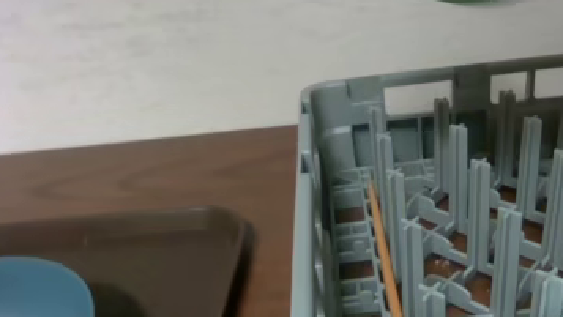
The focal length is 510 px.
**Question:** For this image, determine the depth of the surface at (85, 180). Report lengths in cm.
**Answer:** 62.2 centimetres.

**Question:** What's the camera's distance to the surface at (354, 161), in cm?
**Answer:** 47.3 centimetres.

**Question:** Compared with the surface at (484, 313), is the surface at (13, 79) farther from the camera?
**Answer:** Yes.

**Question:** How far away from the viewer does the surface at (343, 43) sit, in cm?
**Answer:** 57.8 centimetres.

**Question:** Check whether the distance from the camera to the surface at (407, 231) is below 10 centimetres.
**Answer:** No.

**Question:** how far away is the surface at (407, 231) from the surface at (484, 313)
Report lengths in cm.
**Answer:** 8.6 centimetres.

